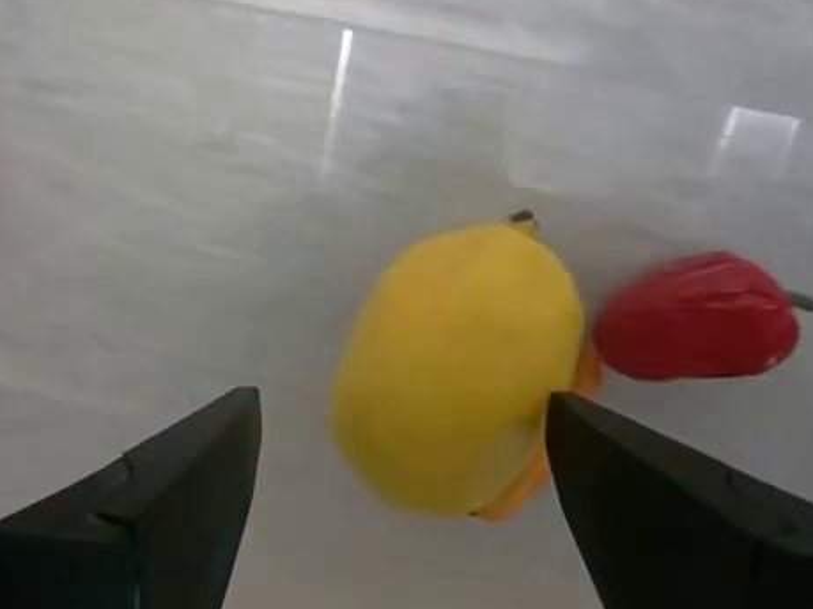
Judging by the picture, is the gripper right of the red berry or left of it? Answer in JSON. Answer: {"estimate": "left"}
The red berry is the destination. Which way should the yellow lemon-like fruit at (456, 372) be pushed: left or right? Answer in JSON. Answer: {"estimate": "right"}
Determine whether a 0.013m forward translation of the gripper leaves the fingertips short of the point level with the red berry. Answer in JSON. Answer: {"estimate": true}
